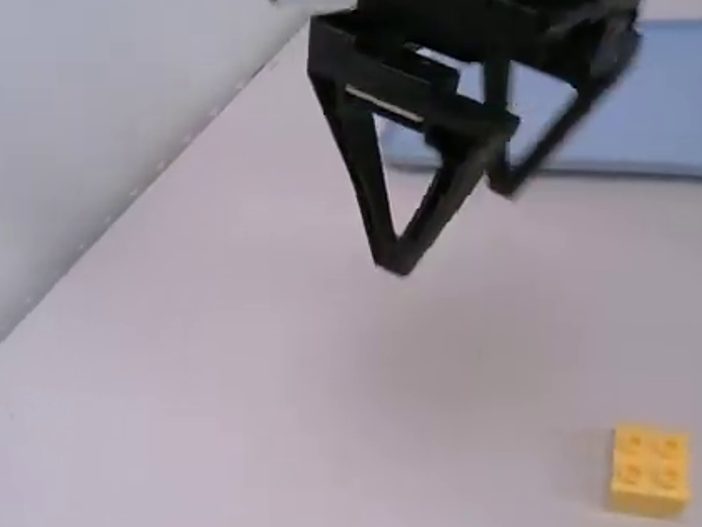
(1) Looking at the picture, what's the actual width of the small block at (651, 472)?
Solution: 1.3 inches
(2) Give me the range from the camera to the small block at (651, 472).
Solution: 11.5 inches
